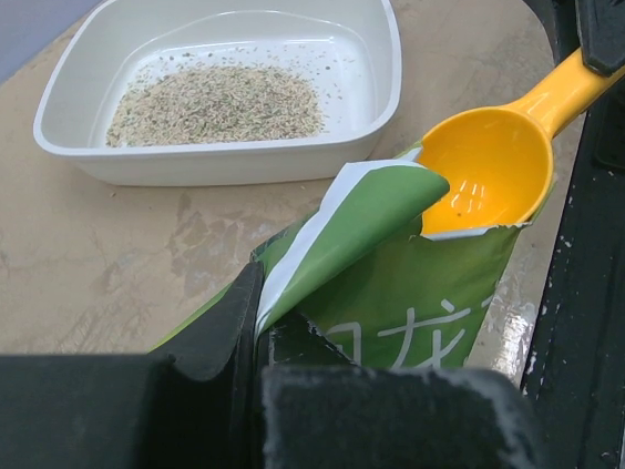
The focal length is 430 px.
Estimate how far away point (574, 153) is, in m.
0.416
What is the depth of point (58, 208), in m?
0.457
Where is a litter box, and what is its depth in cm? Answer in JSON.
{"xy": [324, 24], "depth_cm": 54.5}
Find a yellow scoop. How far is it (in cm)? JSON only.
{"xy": [492, 152], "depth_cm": 20.6}
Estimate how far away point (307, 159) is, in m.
0.382
